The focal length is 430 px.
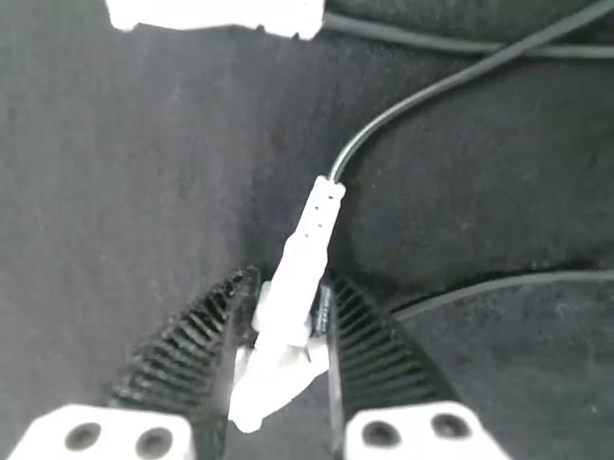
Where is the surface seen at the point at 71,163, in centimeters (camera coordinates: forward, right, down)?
(11.5, -6.0, -1.6)

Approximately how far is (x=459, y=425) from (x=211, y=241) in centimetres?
7.4

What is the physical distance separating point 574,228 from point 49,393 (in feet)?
0.565

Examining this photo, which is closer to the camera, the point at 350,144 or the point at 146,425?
the point at 146,425

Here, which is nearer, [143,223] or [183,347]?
[183,347]

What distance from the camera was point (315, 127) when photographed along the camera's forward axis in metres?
0.103

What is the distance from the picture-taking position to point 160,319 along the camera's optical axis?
0.437ft

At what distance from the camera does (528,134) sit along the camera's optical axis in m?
0.098

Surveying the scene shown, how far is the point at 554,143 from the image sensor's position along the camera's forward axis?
0.320 ft

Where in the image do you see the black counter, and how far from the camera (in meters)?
[126, 172], 0.114 meters

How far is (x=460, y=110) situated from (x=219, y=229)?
6.7 centimetres

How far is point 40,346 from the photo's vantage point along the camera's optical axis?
14.5 centimetres

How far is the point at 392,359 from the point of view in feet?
0.304

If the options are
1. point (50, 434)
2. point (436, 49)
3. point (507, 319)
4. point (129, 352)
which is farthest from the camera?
point (129, 352)

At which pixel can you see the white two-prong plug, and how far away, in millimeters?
(305, 241), 106 millimeters

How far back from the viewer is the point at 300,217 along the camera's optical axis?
0.113m

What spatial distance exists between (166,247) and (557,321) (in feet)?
0.355

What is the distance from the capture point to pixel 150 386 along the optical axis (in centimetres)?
8.7

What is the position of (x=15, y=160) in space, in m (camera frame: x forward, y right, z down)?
(0.117, -0.076, -0.017)
